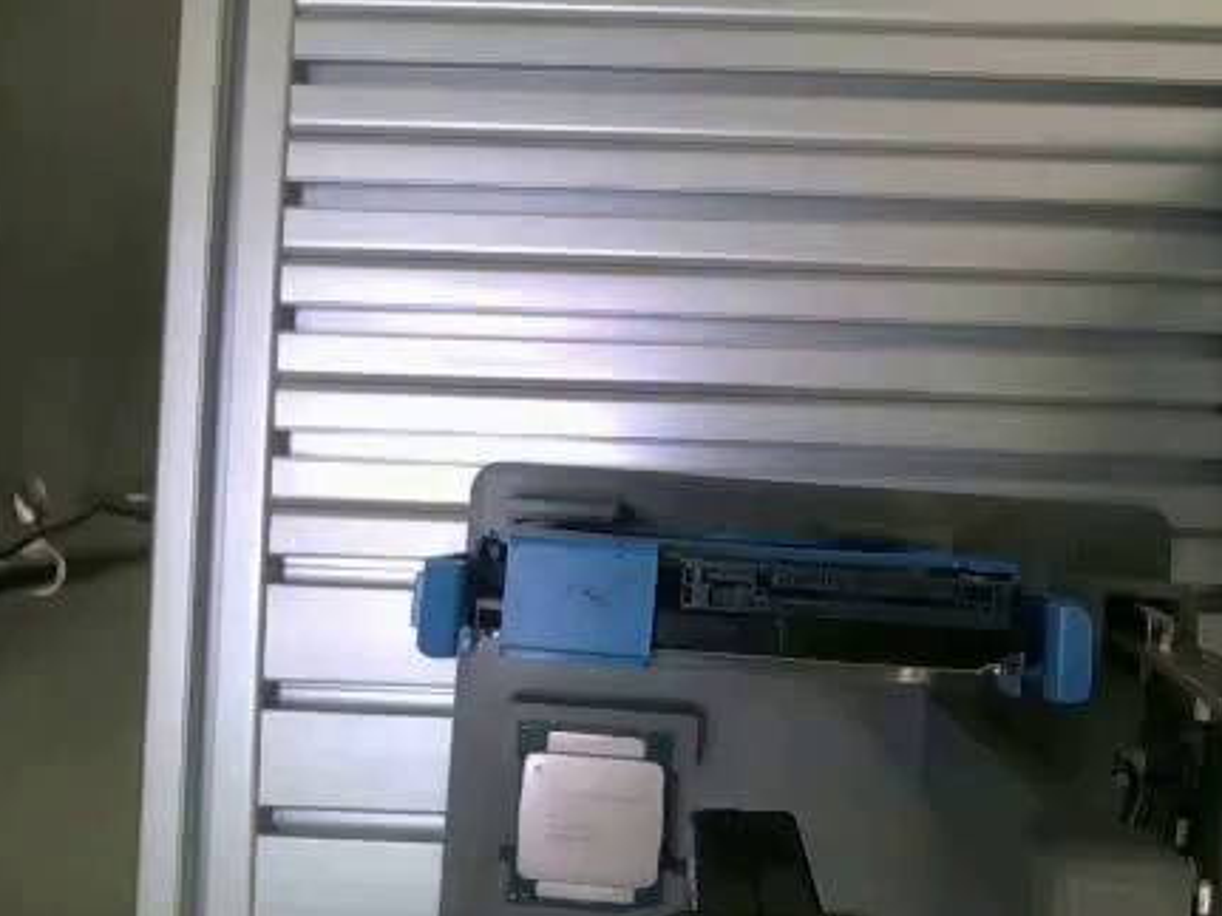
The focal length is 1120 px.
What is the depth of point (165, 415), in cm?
35.3
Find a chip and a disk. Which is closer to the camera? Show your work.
Chip: at (591, 815), depth: about 32.2 cm
Disk: at (826, 585), depth: about 19.2 cm
Compare the depths: 19.2 < 32.2
Closer to the camera: disk
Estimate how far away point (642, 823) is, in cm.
32.2
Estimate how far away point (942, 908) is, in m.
0.33
